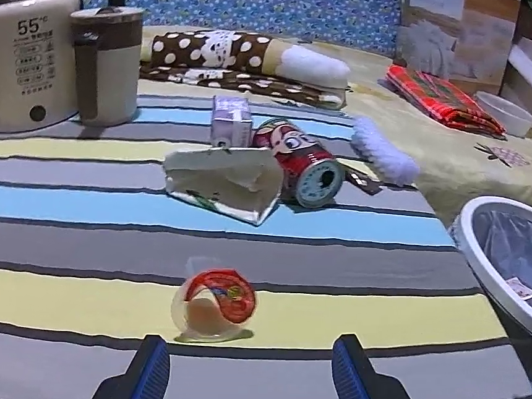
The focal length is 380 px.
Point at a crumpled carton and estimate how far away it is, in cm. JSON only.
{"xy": [223, 184], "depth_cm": 30.2}
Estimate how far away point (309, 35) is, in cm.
137.9
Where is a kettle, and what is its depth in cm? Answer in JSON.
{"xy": [35, 64], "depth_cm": 34.3}
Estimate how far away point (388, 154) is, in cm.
37.6
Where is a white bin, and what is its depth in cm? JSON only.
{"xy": [530, 268], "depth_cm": 41.1}
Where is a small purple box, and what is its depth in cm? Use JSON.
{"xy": [231, 120], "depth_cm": 33.2}
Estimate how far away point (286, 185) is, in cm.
31.5
